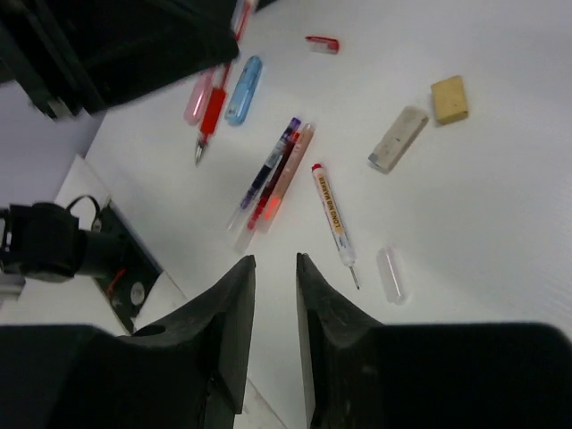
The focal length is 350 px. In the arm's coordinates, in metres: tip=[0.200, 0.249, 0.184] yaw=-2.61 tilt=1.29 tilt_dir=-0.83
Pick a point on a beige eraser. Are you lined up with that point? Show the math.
Beige eraser: pixel (451, 107)
Where the gripper would land, going straight down: (402, 297)
Offset right in the image ≈ 0.061 m
Offset up in the image ≈ 0.137 m
Image right, in the arm's axes = (cos(yaw), sin(yaw)) = (cos(-2.61), sin(-2.61)) = (-0.862, -0.507)
Image up, in the arm's axes = (-sin(yaw), cos(yaw)) = (0.507, -0.862)
Move = offset right × image right + offset up × image up = 0.061 × (-0.862, -0.507) + 0.137 × (0.507, -0.862) = (0.017, -0.149) m
Target = tip + move = (0.200, 0.249) + (0.017, -0.149) = (0.217, 0.100) m
Length of the move = √(0.017² + (-0.149)²) = 0.150 m
Lined up (within 0.02 m)? 0.150 ≥ 0.02, so no
